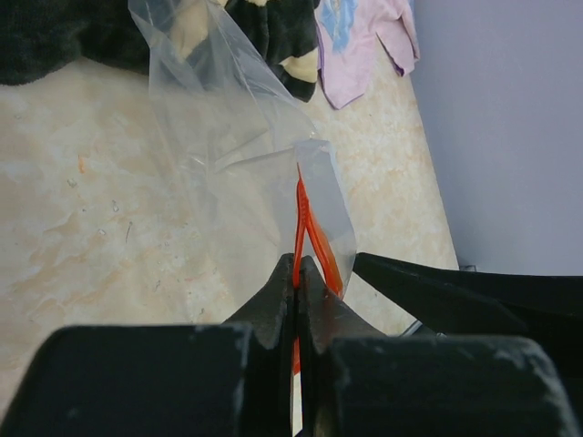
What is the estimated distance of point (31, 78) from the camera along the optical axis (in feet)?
0.82

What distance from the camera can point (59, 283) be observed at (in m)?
0.28

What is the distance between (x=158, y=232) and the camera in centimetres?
34.0

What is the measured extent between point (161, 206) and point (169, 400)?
33.7 centimetres

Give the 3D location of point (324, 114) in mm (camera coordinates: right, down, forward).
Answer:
(41, -152, 515)

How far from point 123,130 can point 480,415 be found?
36.0 cm

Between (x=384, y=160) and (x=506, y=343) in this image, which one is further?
(x=384, y=160)

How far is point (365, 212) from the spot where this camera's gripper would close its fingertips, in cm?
41.9

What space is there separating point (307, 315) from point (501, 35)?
28.66 inches

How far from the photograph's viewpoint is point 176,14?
10.71 inches

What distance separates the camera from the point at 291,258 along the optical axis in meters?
0.14

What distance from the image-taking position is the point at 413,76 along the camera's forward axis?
737mm

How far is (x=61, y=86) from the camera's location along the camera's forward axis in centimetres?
29.7

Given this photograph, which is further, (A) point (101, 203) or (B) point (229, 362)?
(A) point (101, 203)

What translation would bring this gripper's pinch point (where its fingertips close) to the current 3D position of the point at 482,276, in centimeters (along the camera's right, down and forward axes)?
(8.2, 0.6, 0.7)

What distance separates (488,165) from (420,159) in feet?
0.45

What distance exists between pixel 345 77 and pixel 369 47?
101mm

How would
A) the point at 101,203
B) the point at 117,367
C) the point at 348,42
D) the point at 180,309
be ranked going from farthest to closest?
the point at 348,42
the point at 180,309
the point at 101,203
the point at 117,367

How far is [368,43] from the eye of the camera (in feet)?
1.96

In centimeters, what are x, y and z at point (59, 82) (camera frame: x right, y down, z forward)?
(-20.0, -11.5, 29.7)

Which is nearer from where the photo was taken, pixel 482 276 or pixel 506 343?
pixel 506 343

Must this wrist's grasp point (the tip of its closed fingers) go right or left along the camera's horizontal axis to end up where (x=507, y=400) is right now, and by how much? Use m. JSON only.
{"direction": "right", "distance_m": 0.017}

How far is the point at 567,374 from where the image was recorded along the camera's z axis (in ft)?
0.47

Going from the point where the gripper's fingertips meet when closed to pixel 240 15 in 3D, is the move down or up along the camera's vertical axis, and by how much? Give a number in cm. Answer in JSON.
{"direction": "up", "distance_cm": 19.1}

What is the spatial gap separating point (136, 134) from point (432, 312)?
30.0cm

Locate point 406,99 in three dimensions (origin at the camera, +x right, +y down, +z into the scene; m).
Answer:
(0.211, -0.228, 0.676)

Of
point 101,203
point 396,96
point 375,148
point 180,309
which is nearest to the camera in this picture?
point 101,203
